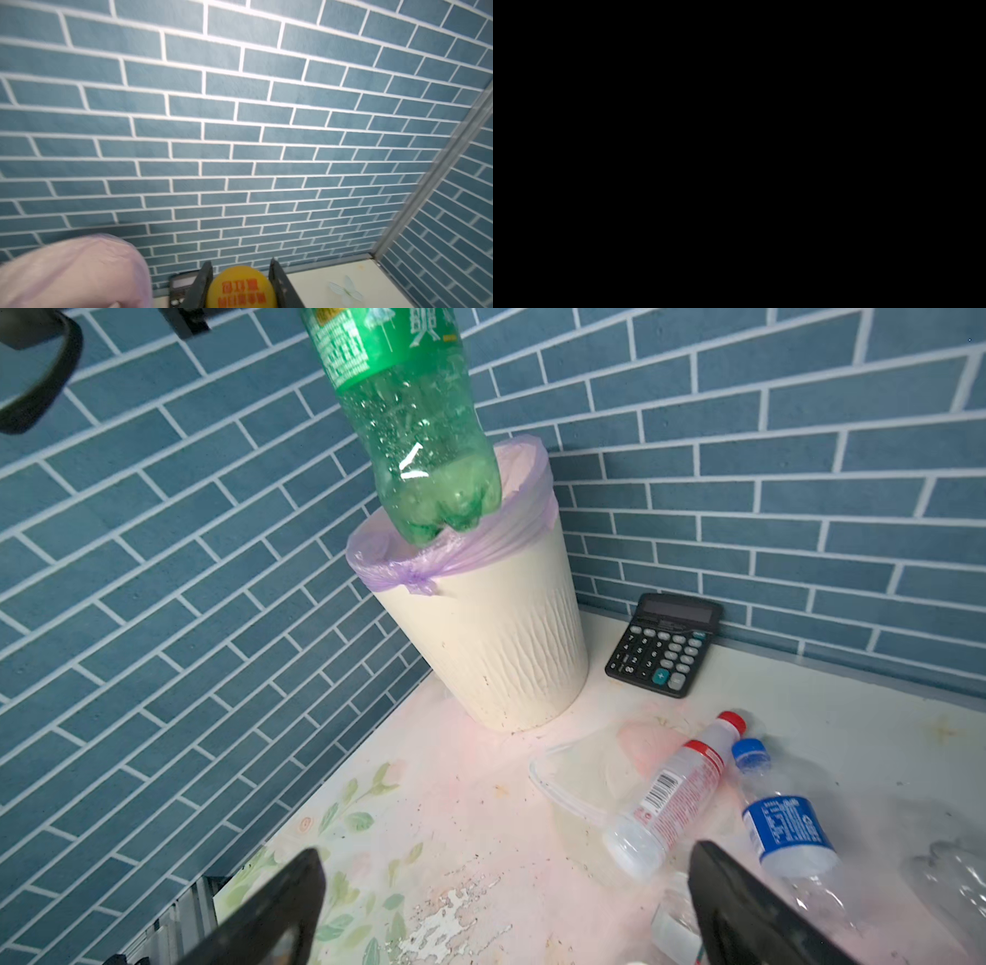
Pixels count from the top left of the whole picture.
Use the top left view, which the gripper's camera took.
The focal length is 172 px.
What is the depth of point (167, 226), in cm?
44.6
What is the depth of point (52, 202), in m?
0.347
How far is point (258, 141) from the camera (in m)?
0.385
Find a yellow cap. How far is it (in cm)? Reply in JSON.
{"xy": [242, 288], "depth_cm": 7.6}
